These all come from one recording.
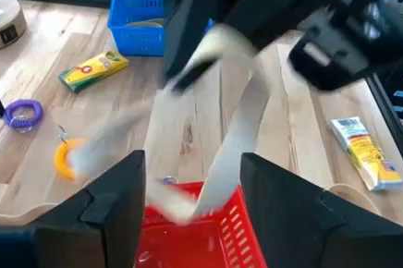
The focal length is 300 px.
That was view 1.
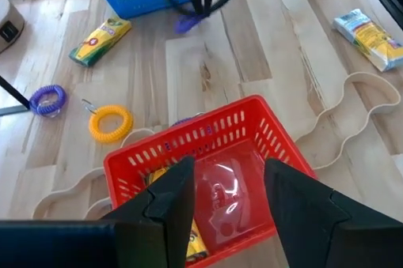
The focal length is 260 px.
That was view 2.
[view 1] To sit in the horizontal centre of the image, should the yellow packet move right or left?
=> left
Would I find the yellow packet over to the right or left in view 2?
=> right
